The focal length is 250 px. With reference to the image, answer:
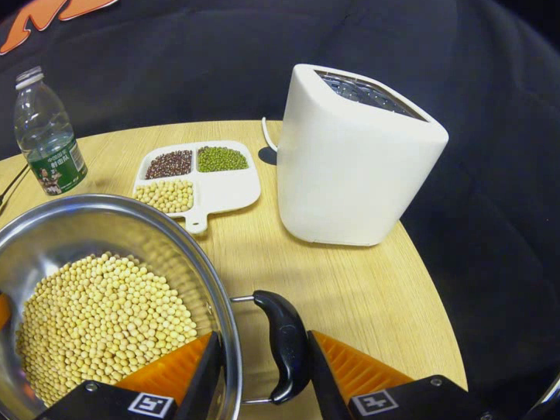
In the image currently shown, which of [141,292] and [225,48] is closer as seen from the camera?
[141,292]

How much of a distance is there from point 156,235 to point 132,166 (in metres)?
0.251

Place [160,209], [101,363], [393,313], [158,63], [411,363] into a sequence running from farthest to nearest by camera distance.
[158,63], [160,209], [393,313], [411,363], [101,363]

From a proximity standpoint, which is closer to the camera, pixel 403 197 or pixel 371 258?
pixel 403 197

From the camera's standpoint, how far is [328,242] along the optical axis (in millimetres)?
243

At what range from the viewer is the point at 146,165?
32.2cm

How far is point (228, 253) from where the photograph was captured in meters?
0.235

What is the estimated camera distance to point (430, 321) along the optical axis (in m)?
0.197

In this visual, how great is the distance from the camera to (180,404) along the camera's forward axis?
57mm

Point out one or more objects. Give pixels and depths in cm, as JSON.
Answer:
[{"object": "pot", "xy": [72, 232], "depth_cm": 16.7}, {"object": "white toaster", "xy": [355, 158], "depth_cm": 17.9}]

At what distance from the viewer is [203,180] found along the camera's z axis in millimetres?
299

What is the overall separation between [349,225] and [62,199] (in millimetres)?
266

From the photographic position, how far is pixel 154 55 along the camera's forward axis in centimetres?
38.1

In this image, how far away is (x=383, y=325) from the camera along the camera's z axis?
0.192 m

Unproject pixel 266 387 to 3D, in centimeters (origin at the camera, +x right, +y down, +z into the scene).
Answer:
(-0.7, 14.8, 14.0)

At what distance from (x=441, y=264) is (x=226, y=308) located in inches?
26.57

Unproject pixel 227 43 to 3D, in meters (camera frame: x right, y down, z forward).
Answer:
(-0.099, -0.401, 0.404)

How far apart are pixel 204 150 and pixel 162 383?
0.353 m
